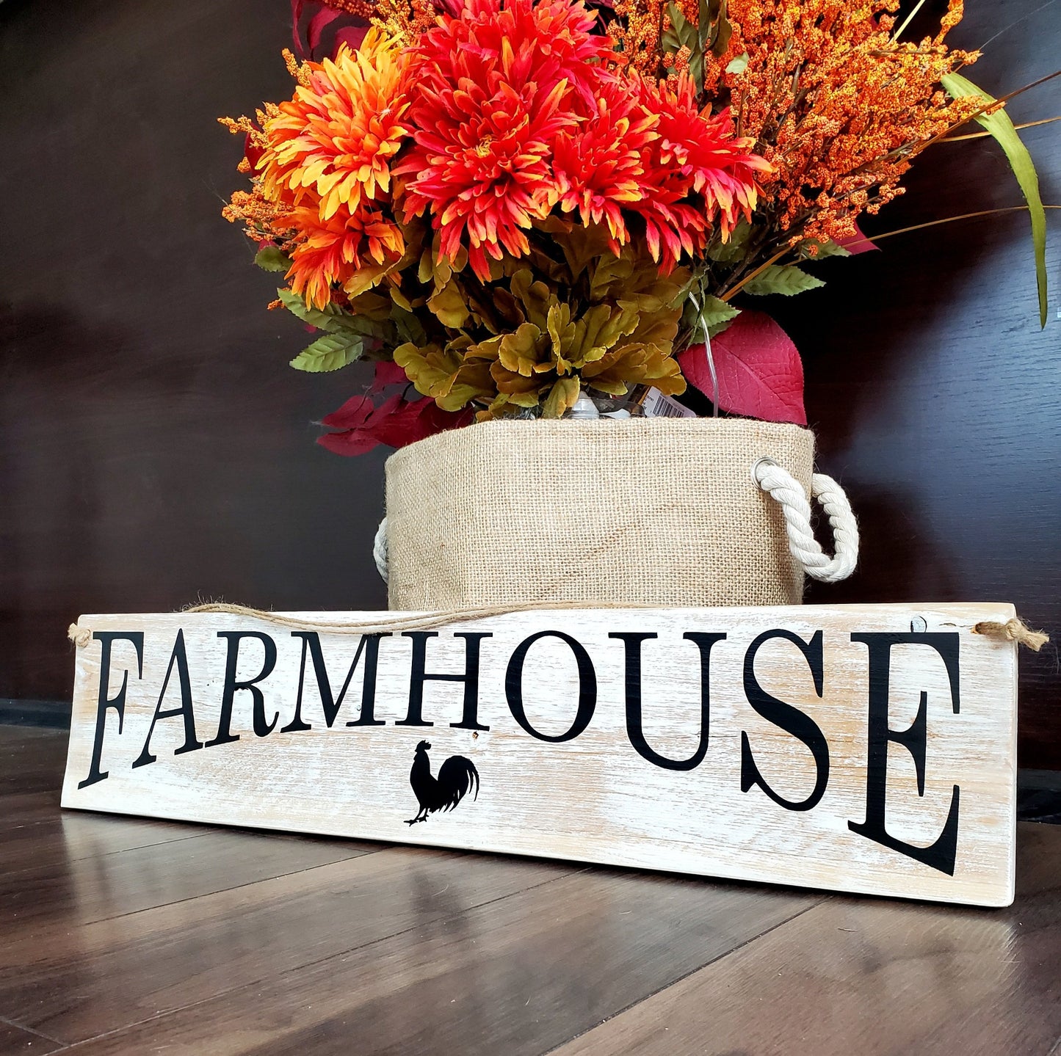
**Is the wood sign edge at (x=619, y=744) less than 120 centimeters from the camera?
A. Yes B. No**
A. Yes

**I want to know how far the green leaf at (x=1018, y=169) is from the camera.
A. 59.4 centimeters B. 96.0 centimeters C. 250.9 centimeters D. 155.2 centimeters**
B. 96.0 centimeters

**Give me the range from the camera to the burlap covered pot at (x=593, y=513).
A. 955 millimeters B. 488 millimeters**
A. 955 millimeters

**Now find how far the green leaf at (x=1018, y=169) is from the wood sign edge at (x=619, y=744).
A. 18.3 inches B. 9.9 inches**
A. 18.3 inches

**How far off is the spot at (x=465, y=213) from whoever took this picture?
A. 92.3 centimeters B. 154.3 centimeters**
A. 92.3 centimeters

